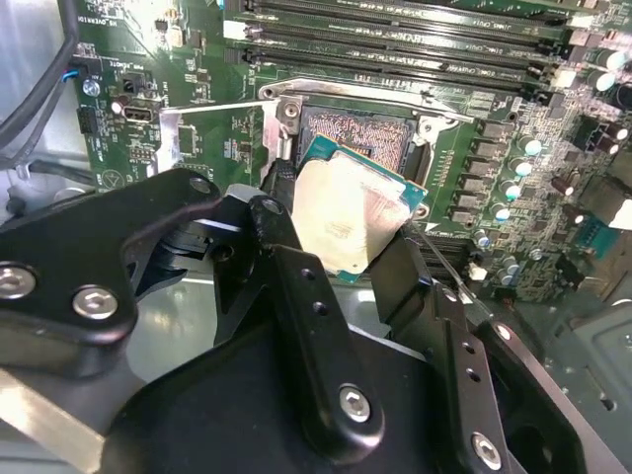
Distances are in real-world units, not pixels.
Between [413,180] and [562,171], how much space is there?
0.271ft

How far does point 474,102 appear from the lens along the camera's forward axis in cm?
19.6

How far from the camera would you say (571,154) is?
210mm

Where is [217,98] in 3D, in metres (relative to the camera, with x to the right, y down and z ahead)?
(-0.048, -0.069, 0.196)

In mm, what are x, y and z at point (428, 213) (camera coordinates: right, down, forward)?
(68, -13, 232)

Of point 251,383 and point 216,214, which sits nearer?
point 251,383

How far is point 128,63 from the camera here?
18.7 cm

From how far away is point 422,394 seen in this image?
8.0 cm

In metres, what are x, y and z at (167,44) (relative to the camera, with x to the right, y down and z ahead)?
(-0.069, -0.089, 0.183)

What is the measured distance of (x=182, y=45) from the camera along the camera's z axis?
183mm

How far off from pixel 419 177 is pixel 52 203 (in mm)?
223

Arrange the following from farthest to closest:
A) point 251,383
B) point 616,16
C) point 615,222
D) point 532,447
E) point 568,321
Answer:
point 568,321, point 615,222, point 616,16, point 532,447, point 251,383

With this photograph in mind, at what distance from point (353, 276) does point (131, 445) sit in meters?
0.117

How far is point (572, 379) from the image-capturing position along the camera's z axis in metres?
0.214

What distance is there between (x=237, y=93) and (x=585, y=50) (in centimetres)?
15.9

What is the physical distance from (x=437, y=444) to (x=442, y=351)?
2.5cm

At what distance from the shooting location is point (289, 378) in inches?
2.66

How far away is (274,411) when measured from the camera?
62mm

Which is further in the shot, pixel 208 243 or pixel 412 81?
pixel 412 81

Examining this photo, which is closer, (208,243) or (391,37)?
(208,243)

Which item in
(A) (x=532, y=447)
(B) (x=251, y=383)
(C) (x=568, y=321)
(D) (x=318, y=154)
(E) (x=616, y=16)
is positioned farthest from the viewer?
(C) (x=568, y=321)

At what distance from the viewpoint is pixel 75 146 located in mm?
225

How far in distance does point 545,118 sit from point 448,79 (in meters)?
0.057
